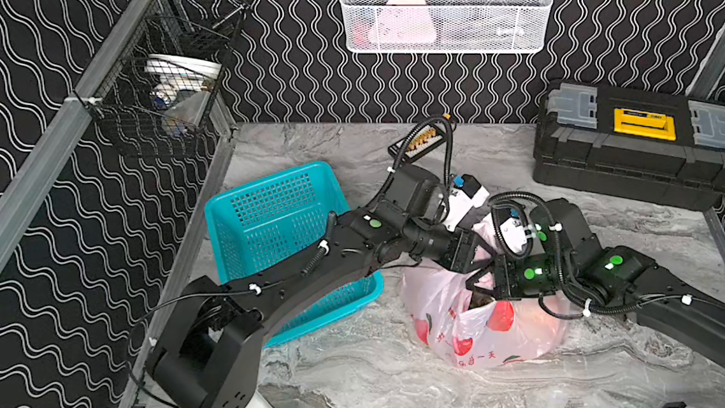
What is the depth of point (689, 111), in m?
1.012
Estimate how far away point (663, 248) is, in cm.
101.4
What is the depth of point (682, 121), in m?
0.992
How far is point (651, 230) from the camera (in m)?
1.035
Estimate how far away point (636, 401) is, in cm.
82.2
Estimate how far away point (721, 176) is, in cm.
95.5
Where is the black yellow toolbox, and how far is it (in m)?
(697, 143), 0.955 m
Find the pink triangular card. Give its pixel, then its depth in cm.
(391, 25), 88.9 cm
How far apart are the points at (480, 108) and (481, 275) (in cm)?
59.3
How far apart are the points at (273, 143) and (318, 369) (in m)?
0.586
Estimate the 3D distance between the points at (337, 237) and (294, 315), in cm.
10.9
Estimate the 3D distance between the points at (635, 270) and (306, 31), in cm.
84.1
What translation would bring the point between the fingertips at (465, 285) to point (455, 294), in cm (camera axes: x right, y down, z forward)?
-1.5, 2.0, 2.2
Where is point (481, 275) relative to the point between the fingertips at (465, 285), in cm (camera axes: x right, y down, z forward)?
2.4, -2.0, -2.2
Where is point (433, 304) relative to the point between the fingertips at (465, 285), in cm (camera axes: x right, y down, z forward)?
-5.2, 4.0, 3.2
